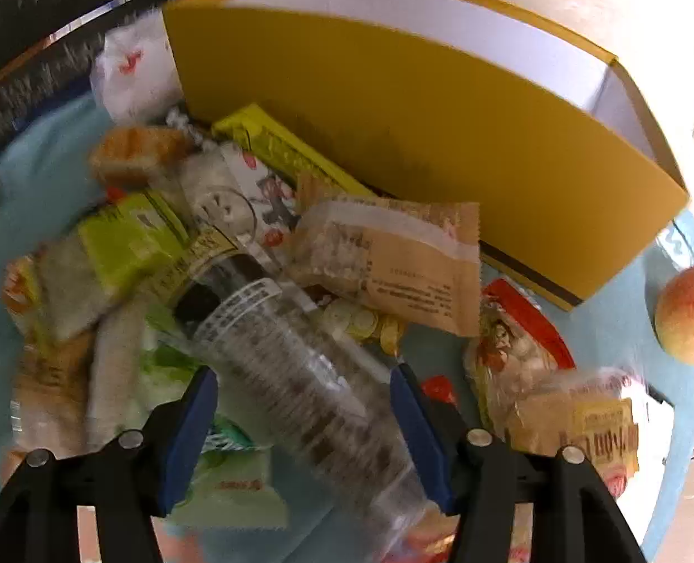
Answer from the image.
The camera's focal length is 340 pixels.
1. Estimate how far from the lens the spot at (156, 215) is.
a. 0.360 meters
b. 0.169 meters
b.
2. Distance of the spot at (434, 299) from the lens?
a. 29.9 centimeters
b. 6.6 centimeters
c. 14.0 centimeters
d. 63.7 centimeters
c.
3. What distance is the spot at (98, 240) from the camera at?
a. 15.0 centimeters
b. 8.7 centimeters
a.
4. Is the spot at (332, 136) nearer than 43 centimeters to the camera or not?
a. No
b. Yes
b.
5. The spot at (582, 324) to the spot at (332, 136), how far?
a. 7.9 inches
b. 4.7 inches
a.
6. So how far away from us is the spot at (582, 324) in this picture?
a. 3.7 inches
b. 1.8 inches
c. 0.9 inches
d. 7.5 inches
d.
